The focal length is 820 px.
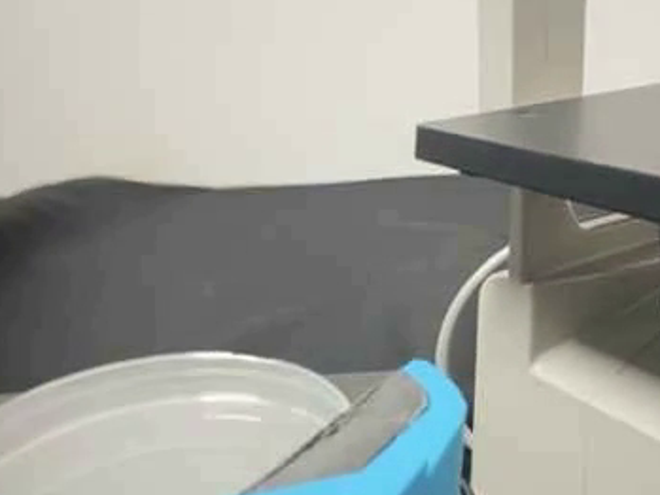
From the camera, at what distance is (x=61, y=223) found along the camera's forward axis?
71.3 centimetres

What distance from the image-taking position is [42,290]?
1.965 feet

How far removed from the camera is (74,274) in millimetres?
620

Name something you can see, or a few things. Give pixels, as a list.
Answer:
- dish (123,460)

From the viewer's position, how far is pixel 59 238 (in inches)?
27.05
